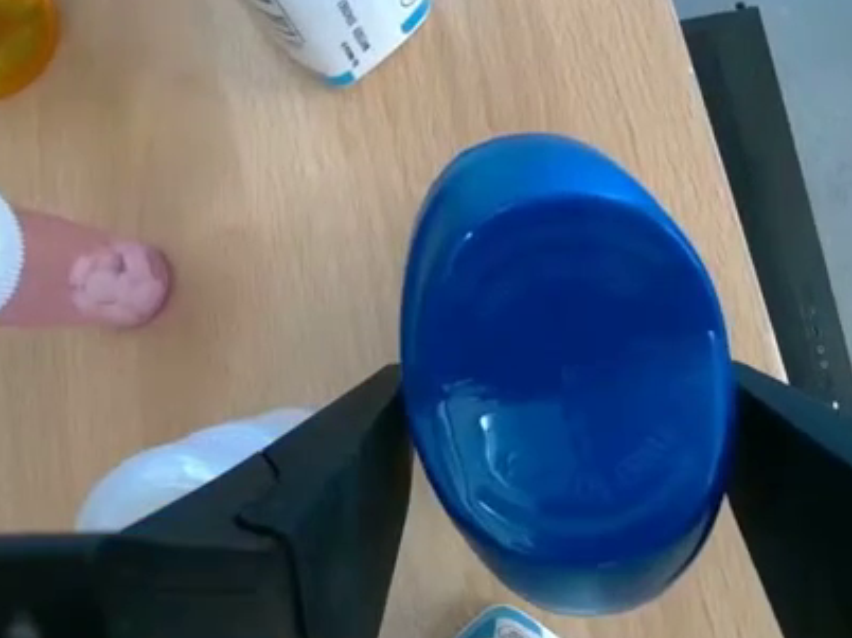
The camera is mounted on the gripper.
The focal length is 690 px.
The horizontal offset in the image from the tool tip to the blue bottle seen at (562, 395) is 0.4 centimetres left.
